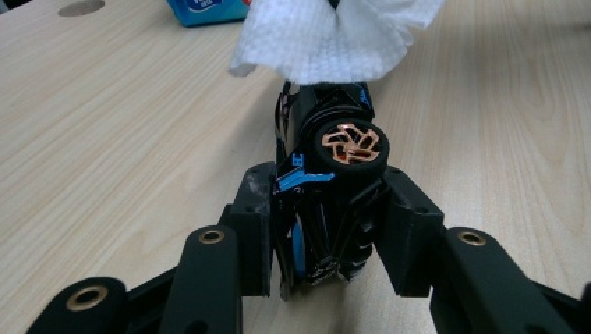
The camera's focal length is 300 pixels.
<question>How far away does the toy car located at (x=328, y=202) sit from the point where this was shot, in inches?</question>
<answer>Approximately 3.1 inches.</answer>
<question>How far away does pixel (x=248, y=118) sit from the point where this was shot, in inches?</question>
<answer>Approximately 7.8 inches.</answer>
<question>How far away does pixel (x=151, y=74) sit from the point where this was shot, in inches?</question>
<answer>Approximately 9.5 inches.</answer>
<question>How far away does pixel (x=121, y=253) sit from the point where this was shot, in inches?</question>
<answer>Approximately 5.5 inches.</answer>
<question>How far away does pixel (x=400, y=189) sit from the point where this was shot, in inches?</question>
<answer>Approximately 3.1 inches.</answer>
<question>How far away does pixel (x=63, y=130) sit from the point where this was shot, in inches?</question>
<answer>Approximately 7.9 inches.</answer>
